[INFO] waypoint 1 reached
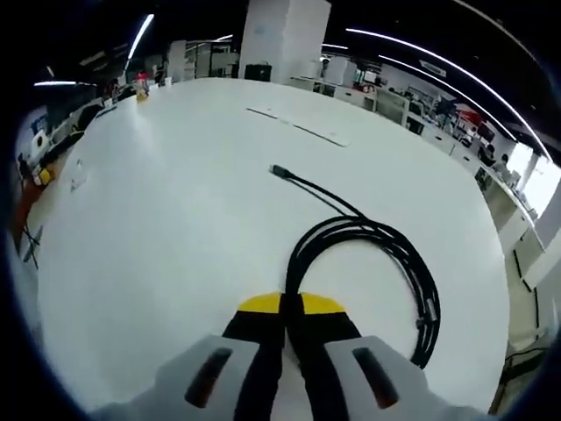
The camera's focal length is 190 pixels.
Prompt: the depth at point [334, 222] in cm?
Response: I'd say 18 cm.

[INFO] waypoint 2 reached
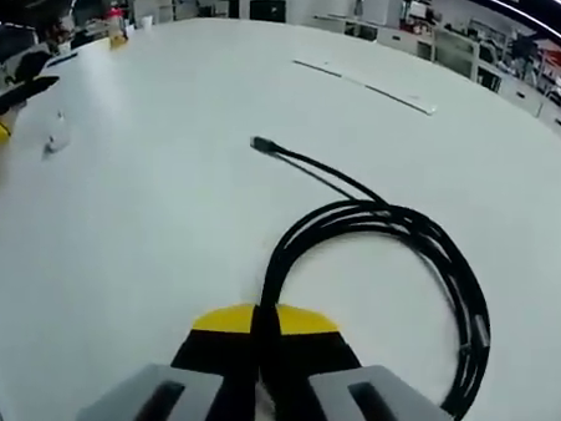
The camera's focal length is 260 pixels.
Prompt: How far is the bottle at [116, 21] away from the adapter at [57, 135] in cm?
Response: Just about 87 cm.

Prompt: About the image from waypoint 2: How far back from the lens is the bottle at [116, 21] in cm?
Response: I'd say 68 cm.

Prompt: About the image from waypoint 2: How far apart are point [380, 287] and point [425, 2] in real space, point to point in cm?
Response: Approximately 691 cm.

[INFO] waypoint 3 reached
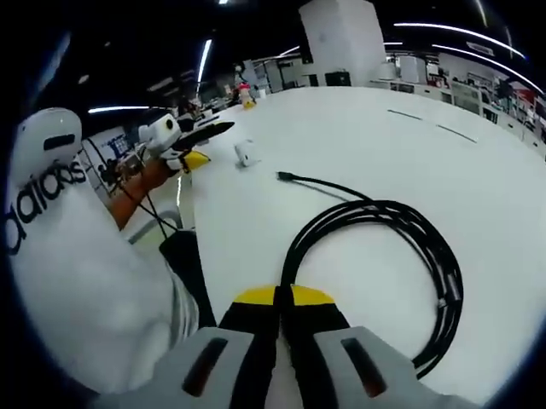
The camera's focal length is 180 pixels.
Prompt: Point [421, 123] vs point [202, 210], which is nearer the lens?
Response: Pretty sure it's point [202, 210].

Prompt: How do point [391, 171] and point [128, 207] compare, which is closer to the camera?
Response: It looks like point [391, 171] is nearer.

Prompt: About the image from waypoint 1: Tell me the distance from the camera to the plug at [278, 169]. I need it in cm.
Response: Its depth is about 23 cm.

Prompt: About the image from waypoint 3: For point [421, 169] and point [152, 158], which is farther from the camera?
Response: Looks like point [152, 158].

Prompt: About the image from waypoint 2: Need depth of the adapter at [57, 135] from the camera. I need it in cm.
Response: It's roughly 22 cm from the lens.

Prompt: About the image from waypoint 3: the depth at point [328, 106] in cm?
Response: It's 59 cm away.

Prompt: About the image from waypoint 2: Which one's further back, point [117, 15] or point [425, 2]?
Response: The more distant is point [425, 2].

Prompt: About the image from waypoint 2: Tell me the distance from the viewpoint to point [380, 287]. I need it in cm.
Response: The depth is 15 cm.

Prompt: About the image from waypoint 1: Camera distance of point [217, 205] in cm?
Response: Roughly 18 cm from the viewpoint.

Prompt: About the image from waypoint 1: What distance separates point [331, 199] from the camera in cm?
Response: 21 cm, roughly.

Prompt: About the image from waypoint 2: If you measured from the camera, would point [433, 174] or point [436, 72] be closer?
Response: Point [433, 174].

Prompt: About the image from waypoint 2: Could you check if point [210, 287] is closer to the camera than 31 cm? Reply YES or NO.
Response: YES.

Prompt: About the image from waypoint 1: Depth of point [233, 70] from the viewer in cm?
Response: Around 283 cm.

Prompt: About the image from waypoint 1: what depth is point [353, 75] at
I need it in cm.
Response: Depth: 192 cm.

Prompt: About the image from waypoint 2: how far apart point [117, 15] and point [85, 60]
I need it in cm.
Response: roughly 23 cm

